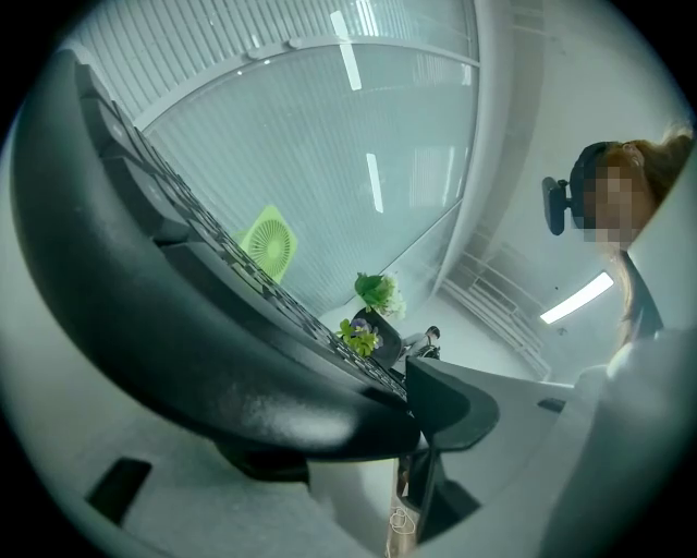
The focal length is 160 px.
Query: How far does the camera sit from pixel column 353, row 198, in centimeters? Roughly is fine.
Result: 59 cm.
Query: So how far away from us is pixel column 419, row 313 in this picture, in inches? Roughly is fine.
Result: 110 in.
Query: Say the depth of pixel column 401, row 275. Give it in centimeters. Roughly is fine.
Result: 131 cm.
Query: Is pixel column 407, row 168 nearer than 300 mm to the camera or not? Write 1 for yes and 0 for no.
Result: 0
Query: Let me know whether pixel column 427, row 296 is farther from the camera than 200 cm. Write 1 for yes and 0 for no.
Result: 1
